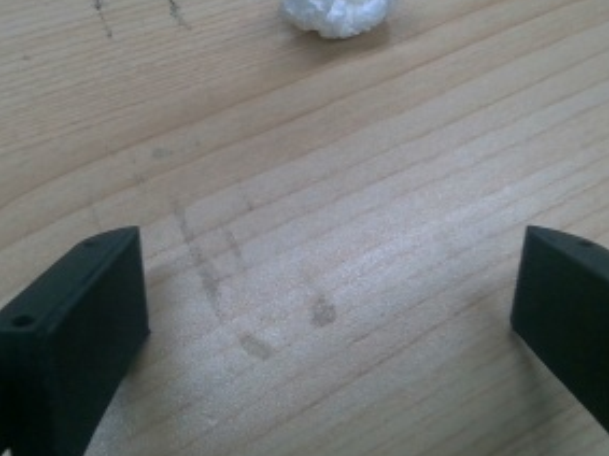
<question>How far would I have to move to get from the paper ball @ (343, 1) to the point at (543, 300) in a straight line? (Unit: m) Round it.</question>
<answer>0.09 m</answer>
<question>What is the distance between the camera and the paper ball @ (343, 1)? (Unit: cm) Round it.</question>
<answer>13 cm</answer>
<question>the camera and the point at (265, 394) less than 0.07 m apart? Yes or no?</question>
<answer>No</answer>
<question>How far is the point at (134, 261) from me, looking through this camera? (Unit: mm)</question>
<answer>84 mm</answer>
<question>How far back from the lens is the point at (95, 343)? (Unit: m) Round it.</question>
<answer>0.07 m</answer>
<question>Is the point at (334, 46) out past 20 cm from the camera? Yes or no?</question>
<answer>No</answer>
